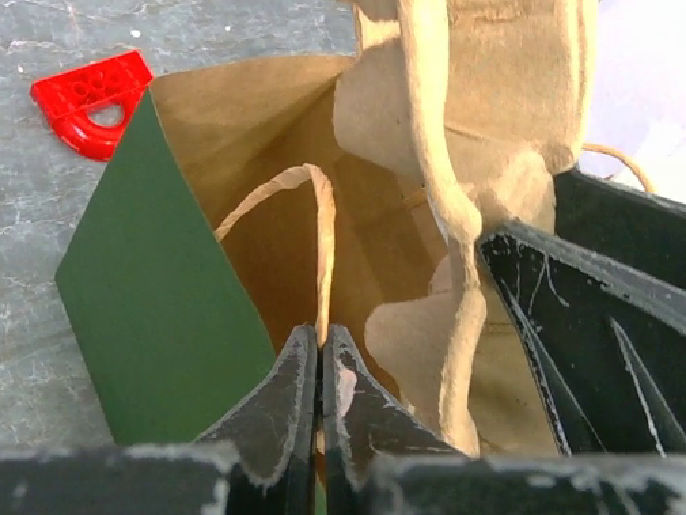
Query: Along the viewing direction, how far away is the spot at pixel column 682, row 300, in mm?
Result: 126 mm
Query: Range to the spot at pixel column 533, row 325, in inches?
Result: 5.9 in
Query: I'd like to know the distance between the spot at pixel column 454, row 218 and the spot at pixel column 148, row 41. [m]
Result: 0.496 m
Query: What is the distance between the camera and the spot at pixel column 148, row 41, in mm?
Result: 540 mm
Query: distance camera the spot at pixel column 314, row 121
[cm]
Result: 28.7 cm
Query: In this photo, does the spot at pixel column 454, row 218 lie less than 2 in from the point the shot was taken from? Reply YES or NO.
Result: NO
